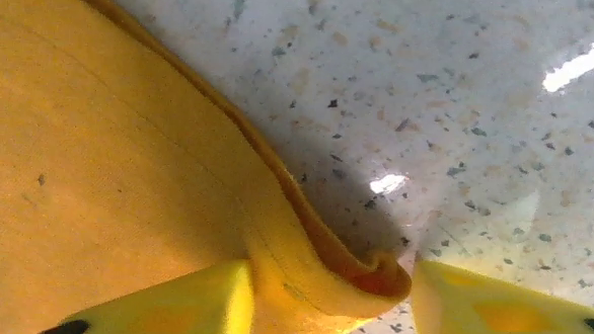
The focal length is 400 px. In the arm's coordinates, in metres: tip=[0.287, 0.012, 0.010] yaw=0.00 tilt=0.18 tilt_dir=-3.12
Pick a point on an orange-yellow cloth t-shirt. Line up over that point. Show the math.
Orange-yellow cloth t-shirt: at (138, 180)
Spot straight below the gripper: (331, 278)
Offset right in the picture ≈ -0.042 m
Offset up in the picture ≈ 0.025 m
Picture right, in the arm's axes = (cos(yaw), sin(yaw)) = (cos(0.00), sin(0.00)) = (1.000, 0.000)
Picture up, in the arm's axes = (-sin(yaw), cos(yaw)) = (0.000, 1.000)
Move = offset right × picture right + offset up × picture up = -0.042 × (1.000, 0.000) + 0.025 × (0.000, 1.000) = (-0.042, 0.025) m
New position = tip + move = (0.287, 0.012) + (-0.042, 0.025) = (0.245, 0.037) m
Distance to move = √((-0.042)² + 0.025²) = 0.049 m
Lined up to begin with (within 0.02 m)? 0.049 ≥ 0.02, so no
